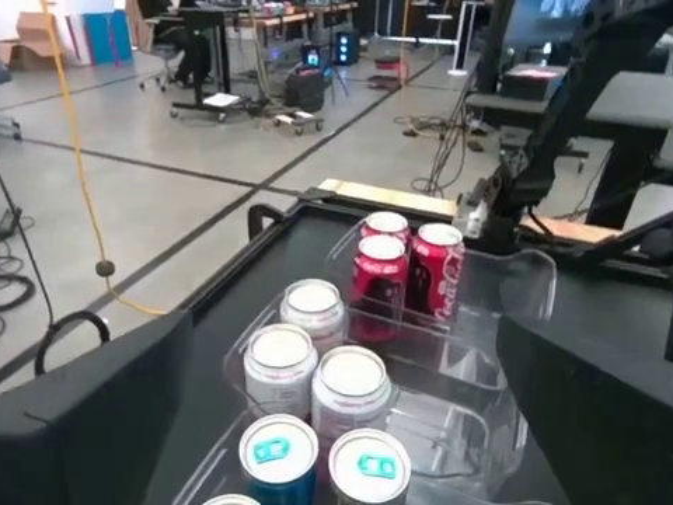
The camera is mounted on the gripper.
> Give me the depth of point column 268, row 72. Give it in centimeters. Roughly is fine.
Looking through the camera, point column 268, row 72 is about 464 centimeters away.
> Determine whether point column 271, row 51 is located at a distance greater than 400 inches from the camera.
No.
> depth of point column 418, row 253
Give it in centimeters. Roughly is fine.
From the viewpoint of this photo, point column 418, row 253 is 57 centimeters away.
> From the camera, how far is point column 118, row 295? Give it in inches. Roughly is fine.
The z-distance from the camera to point column 118, row 295 is 78 inches.
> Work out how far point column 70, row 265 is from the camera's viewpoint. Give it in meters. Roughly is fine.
The z-distance from the camera to point column 70, row 265 is 2.18 meters.
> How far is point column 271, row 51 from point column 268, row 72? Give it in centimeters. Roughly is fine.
Point column 271, row 51 and point column 268, row 72 sit about 20 centimeters from each other.
